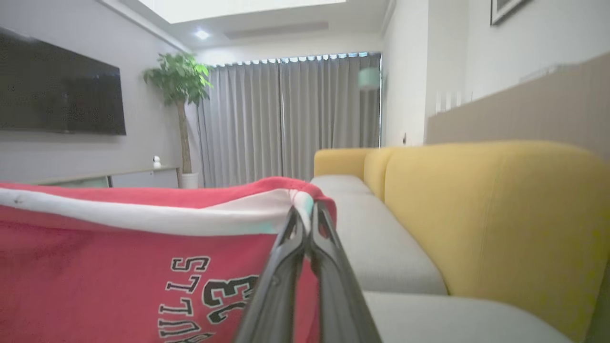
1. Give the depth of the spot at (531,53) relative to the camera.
I'd say 1.05 m.
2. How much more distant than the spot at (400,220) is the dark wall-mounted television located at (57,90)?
Looks like 0.66 m.
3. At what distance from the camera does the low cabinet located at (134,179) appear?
Roughly 2.35 m from the viewpoint.
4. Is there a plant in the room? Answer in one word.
Yes
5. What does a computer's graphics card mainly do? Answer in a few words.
Renders images for display
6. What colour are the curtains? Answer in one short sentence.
The curtains are grey.
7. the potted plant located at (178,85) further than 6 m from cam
no
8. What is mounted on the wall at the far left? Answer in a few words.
A flat-screen television
